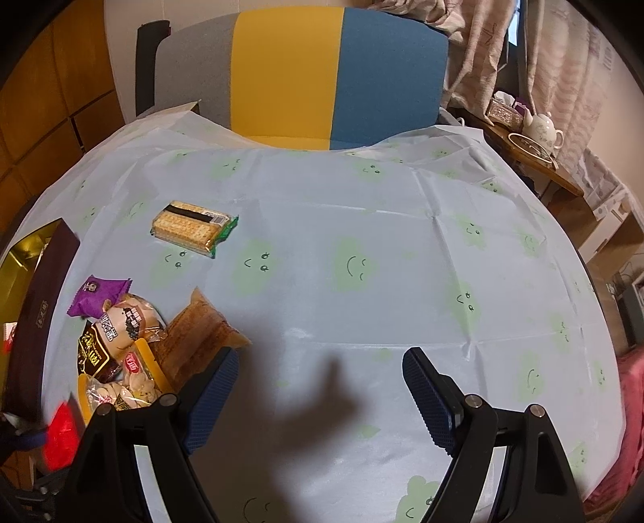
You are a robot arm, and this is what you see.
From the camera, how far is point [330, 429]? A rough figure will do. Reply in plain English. Point [330, 429] is at a depth of 16 cm.
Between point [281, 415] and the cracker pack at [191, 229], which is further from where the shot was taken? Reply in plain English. Checking the cracker pack at [191, 229] against point [281, 415], the farther from the camera turns out to be the cracker pack at [191, 229].
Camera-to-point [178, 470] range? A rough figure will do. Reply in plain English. Looking through the camera, point [178, 470] is about 4 cm away.
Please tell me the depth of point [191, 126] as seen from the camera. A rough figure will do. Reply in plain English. The z-distance from the camera to point [191, 126] is 55 cm.
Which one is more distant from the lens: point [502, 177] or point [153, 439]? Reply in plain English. For point [502, 177] versus point [153, 439], the deeper object is point [502, 177].
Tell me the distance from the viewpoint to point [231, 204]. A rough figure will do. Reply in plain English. Along the camera's viewing axis, point [231, 204] is 28 cm out.
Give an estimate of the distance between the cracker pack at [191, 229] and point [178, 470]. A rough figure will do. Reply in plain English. Between the cracker pack at [191, 229] and point [178, 470], the distance is 24 cm.
